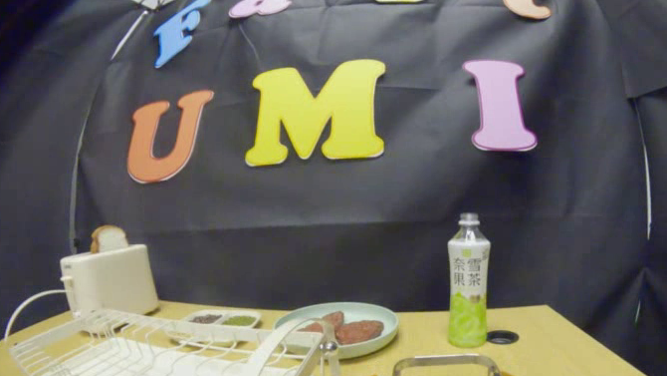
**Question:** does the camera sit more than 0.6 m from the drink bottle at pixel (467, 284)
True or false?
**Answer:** false

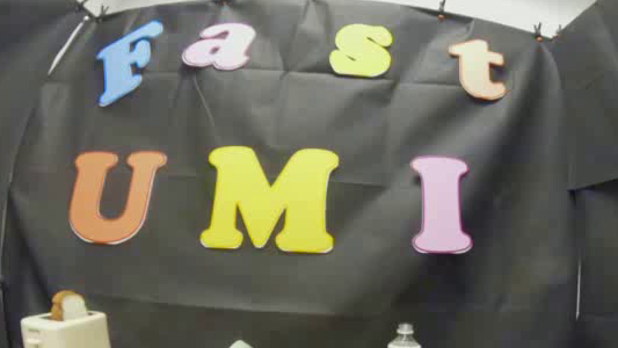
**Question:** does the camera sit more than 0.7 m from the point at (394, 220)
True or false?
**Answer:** true

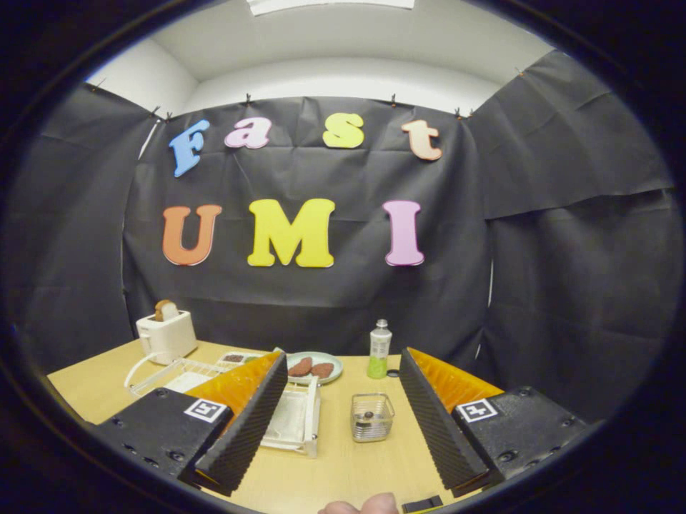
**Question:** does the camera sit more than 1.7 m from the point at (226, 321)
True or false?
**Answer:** false

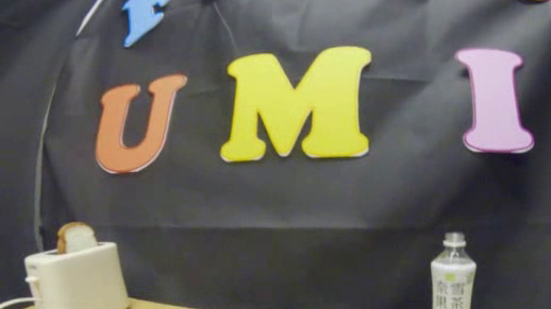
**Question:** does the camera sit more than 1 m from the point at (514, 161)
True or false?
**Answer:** false

